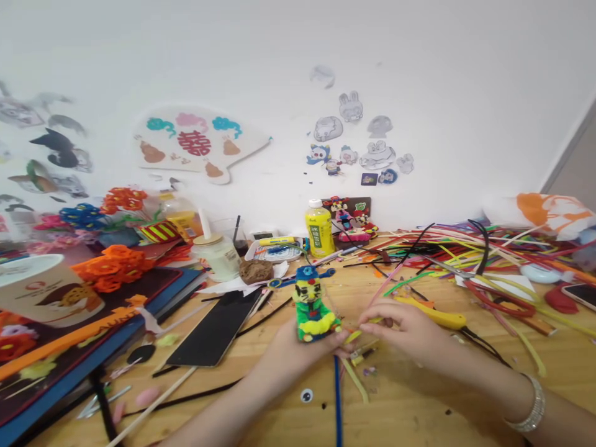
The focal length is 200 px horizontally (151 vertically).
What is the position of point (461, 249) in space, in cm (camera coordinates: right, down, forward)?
(40.2, 8.7, 41.3)

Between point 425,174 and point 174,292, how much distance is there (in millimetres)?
706

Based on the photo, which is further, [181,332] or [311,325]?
[181,332]

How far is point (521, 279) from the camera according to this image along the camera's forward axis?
31.3 centimetres

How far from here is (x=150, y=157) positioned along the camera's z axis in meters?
0.560

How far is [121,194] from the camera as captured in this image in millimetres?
587

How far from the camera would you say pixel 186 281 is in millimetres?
507

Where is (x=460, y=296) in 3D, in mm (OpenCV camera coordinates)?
(312, 189, 324)

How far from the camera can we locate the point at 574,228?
30.0 centimetres

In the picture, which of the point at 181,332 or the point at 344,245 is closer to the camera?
the point at 181,332

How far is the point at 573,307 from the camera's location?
0.245 m

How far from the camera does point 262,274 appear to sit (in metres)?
0.456

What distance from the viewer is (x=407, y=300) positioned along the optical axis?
0.318 meters

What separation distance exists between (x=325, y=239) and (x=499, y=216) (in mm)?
533

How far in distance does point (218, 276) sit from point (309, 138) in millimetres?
474

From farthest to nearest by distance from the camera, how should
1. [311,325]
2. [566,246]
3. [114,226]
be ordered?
1. [114,226]
2. [566,246]
3. [311,325]

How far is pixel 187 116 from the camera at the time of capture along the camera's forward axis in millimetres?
489

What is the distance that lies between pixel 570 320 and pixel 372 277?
33.0cm

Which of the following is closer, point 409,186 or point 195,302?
point 195,302

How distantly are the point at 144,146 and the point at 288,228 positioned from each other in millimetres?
418

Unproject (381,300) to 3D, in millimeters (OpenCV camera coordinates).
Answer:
(111, 135, 245)

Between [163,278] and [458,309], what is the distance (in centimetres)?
61.4

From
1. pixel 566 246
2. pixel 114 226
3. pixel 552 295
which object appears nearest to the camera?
pixel 552 295
